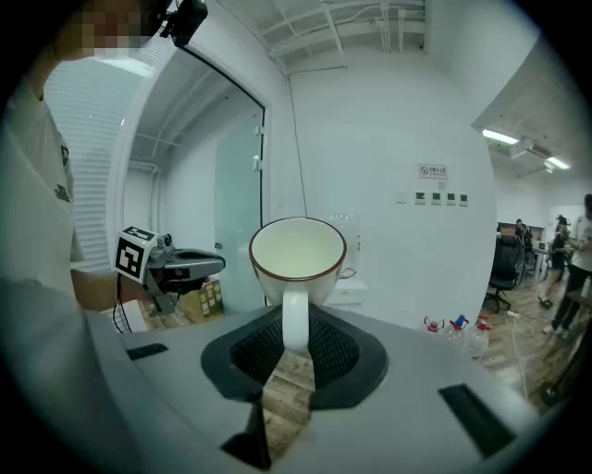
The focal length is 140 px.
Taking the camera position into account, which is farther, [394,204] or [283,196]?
[283,196]

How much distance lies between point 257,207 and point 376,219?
3.089 feet

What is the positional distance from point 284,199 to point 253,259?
48.83 inches

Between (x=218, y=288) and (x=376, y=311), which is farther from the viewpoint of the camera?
(x=218, y=288)

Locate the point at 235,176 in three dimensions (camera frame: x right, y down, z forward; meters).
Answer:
(-0.610, -0.593, 1.252)

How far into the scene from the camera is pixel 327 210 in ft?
3.750

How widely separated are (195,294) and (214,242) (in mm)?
773

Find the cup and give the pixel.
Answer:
(299, 252)

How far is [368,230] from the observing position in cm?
102.7

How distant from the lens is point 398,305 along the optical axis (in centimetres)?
95.9

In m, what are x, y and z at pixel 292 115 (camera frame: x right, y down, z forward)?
(-0.046, -1.235, 1.161)

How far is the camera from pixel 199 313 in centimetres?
160.6

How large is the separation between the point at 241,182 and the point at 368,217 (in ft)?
3.729

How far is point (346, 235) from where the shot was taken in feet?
2.755

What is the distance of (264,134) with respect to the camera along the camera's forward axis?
3.335ft

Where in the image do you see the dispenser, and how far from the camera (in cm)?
(351, 294), 83.4 cm

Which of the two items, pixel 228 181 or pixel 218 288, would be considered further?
pixel 218 288

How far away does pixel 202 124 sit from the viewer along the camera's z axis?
5.841 feet

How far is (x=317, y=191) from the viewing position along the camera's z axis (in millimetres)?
1160
